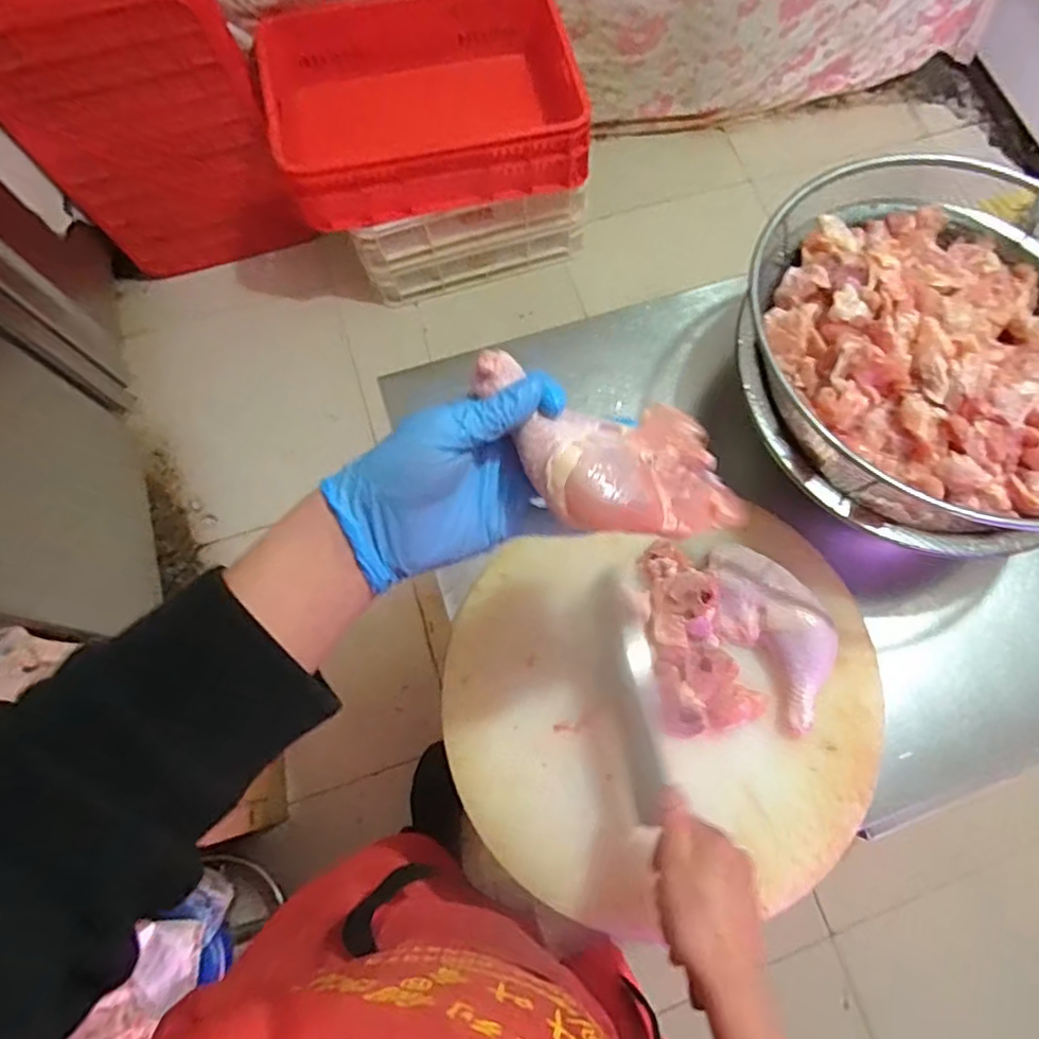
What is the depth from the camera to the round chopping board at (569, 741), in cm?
61.0
